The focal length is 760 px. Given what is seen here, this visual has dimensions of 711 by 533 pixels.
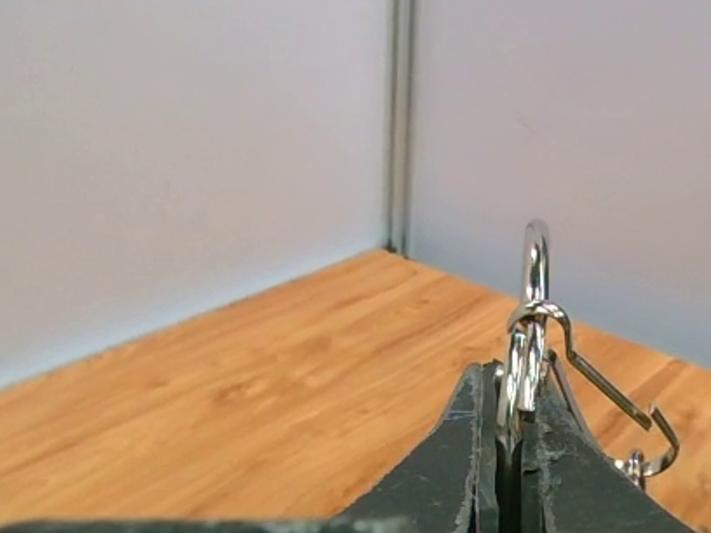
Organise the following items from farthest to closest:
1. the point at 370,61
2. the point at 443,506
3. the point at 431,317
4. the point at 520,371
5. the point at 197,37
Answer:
1. the point at 370,61
2. the point at 431,317
3. the point at 197,37
4. the point at 520,371
5. the point at 443,506

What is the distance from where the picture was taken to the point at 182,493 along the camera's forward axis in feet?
1.984

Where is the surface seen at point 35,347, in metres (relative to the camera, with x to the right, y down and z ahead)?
(-0.293, 0.078, 0.782)

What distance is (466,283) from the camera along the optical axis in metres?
0.960

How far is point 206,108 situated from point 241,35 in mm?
87

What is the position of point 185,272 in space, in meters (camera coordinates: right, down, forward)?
(-0.179, 0.008, 0.881)

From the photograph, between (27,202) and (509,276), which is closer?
(27,202)

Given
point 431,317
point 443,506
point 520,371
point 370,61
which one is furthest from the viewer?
point 370,61

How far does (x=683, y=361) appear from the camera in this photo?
30.40 inches

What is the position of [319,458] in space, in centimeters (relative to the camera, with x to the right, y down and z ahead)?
(-2.7, 16.0, 63.8)

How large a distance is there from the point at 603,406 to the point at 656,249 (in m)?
0.233

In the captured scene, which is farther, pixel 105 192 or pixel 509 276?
pixel 509 276

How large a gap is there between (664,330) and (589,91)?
0.971ft

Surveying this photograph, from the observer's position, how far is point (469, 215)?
101.6 centimetres

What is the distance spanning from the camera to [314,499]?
595mm

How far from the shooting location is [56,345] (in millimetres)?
795

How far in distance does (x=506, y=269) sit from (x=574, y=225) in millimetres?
128

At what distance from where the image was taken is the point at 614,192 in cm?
85.0

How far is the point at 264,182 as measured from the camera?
922mm

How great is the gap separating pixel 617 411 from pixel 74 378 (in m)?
0.512

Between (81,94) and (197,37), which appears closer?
(81,94)

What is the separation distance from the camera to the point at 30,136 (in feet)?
2.382

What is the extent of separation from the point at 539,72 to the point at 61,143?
509 millimetres
